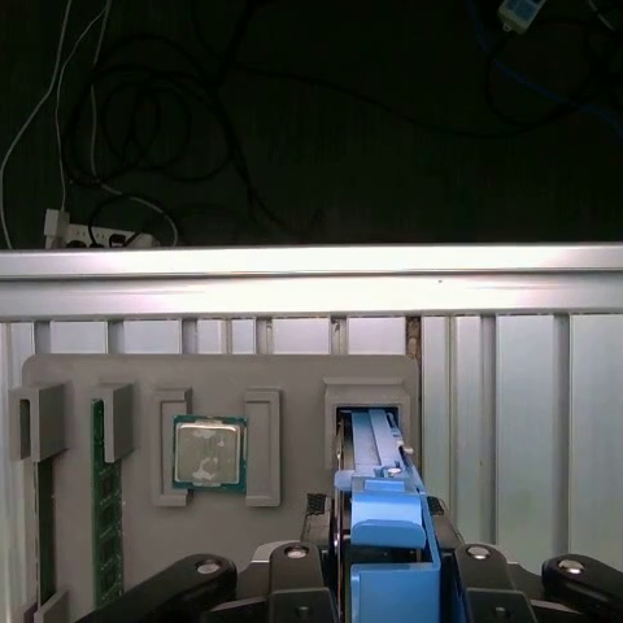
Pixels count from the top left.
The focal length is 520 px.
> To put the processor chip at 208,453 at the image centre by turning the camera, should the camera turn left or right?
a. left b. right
a.
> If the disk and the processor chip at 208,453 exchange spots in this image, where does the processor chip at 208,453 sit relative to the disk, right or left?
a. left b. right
b.
